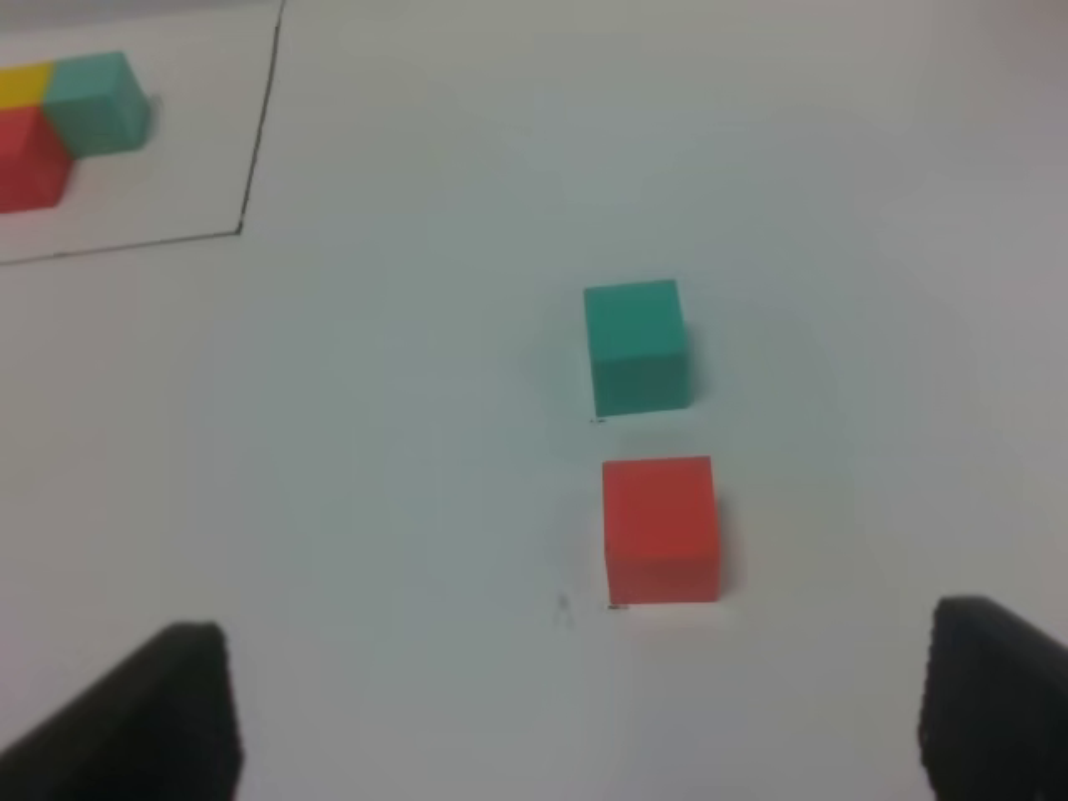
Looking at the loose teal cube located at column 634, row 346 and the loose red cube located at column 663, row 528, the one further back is the loose teal cube.
